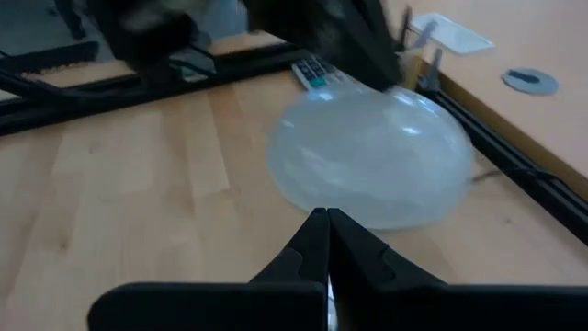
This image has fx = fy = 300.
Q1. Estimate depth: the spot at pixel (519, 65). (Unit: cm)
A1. 49.1cm

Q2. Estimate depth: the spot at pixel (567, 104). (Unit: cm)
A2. 41.7cm

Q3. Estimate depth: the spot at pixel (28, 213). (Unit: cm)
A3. 33.7cm

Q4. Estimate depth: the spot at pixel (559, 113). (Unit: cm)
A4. 40.4cm

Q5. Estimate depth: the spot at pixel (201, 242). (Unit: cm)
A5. 30.0cm

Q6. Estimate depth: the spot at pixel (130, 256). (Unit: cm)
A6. 29.4cm

